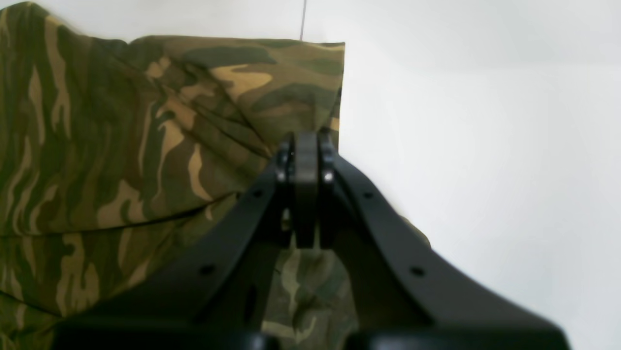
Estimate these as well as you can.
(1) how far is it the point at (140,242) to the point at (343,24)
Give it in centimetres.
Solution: 20.3 centimetres
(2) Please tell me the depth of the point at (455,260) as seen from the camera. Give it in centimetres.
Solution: 19.1 centimetres
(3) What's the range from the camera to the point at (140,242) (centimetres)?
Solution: 17.4 centimetres
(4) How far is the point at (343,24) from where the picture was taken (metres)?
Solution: 0.188 metres
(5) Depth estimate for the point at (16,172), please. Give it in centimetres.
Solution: 17.8 centimetres
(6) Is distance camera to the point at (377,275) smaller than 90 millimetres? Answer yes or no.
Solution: yes
